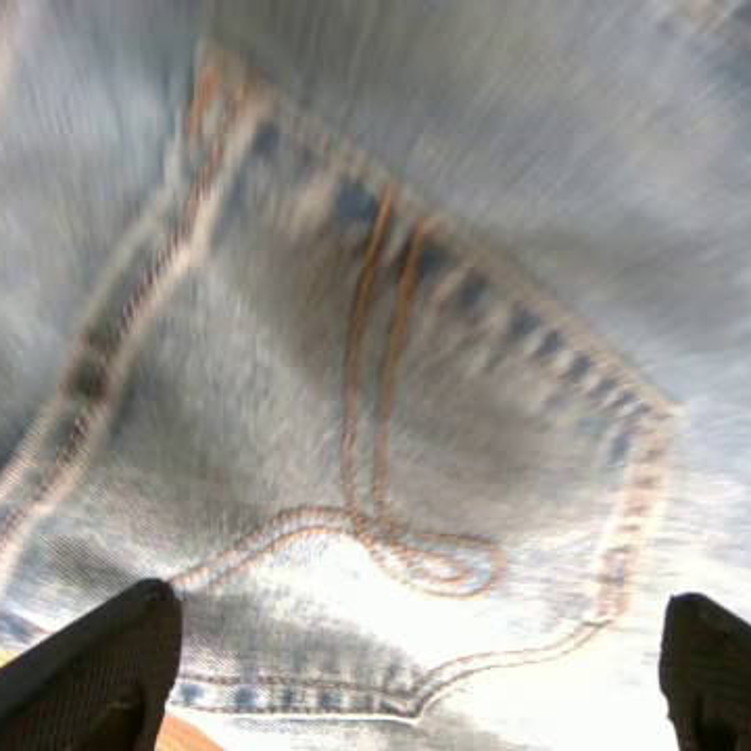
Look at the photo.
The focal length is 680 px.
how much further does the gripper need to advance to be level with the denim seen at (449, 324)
around 7.2 centimeters
